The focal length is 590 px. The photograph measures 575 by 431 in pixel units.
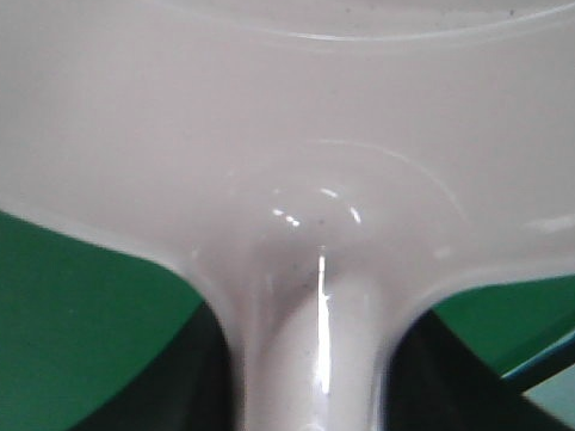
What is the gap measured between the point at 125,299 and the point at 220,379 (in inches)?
5.75

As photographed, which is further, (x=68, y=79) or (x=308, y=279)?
(x=68, y=79)

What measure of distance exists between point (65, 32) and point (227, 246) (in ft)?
0.20

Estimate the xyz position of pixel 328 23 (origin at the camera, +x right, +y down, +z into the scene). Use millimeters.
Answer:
(9, -45, 134)

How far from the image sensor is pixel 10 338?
0.896 ft

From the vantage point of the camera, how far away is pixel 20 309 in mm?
255

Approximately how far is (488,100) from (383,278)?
0.05 metres

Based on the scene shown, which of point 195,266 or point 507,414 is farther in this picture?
point 195,266

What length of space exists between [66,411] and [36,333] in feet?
0.23

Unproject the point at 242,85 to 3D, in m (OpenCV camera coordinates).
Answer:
(-0.011, -0.030, 0.136)

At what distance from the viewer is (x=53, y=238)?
21.8cm

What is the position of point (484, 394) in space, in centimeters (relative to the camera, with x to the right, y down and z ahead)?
(2.5, 2.3, 7.7)

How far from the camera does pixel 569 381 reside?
21.1cm

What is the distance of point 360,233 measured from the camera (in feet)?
0.37

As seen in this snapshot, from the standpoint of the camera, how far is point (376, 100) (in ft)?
0.44

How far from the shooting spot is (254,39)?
0.448 feet

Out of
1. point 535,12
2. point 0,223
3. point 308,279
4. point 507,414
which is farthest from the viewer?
point 0,223

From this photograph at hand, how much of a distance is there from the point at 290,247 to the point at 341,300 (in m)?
0.01

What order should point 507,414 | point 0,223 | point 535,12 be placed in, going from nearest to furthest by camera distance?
1. point 507,414
2. point 535,12
3. point 0,223

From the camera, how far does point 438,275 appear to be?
0.365 ft

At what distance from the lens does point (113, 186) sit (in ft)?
0.43

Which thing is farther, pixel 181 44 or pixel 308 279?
pixel 181 44

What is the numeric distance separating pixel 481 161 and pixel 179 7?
77 mm
